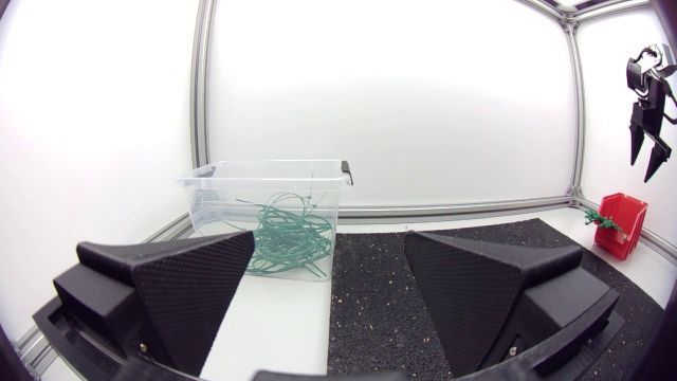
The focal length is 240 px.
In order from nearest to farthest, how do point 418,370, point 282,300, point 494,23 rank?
1. point 418,370
2. point 282,300
3. point 494,23

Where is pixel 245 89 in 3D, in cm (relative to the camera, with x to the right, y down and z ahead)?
(-22.1, -22.4, 59.0)

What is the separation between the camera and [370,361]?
0.193 meters

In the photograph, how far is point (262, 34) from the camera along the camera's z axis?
1.825ft

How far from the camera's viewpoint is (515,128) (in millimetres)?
577

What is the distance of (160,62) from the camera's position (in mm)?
406

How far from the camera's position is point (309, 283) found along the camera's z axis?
1.172 ft

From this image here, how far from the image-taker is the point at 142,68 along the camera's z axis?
35.0 centimetres

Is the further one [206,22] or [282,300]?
[206,22]

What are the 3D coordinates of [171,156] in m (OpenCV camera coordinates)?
(-0.380, -0.041, 0.494)

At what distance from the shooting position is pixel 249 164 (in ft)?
1.612

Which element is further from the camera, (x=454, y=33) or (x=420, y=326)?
(x=454, y=33)

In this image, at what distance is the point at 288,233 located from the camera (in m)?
0.346

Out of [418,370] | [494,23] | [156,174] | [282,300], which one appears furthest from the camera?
[494,23]

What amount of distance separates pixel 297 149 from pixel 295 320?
0.432 meters

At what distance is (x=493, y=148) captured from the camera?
594 millimetres

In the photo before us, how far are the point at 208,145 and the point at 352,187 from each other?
418mm

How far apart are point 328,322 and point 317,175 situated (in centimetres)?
28.7

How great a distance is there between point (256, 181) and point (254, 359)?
0.743 ft

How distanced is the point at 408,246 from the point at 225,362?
0.807 feet

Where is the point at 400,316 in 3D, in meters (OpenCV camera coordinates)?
(0.092, 0.184, 0.258)

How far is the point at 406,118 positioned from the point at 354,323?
49.9cm
